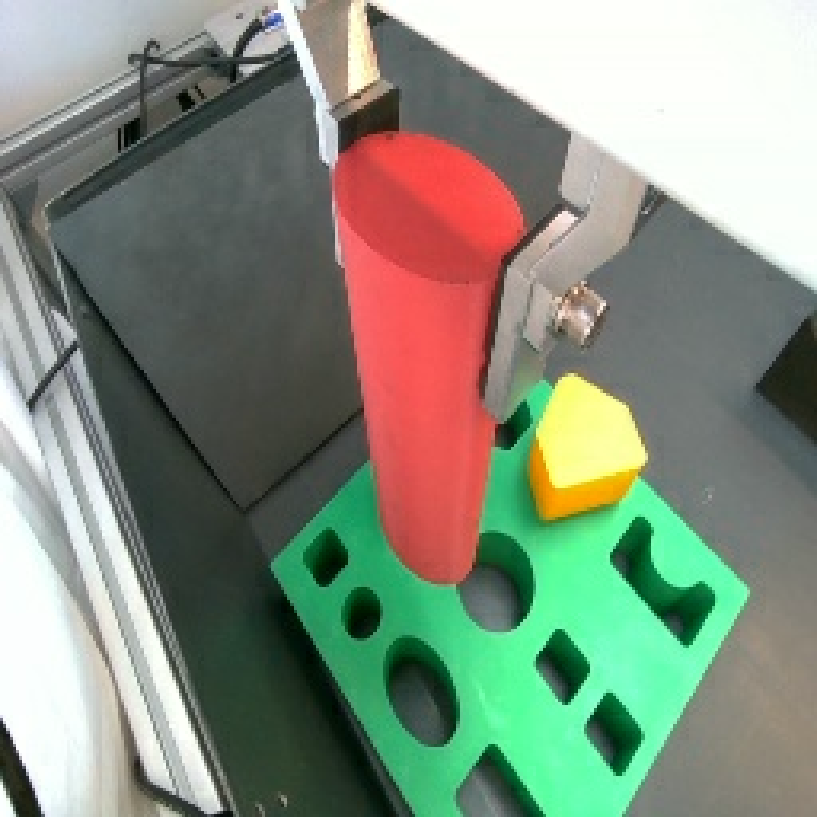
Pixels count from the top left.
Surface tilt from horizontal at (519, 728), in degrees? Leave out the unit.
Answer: 2
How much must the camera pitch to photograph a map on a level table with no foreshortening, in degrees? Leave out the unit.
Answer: 33
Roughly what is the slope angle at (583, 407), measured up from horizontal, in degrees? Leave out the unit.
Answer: 1
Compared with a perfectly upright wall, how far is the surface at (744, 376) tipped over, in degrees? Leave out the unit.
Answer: 90
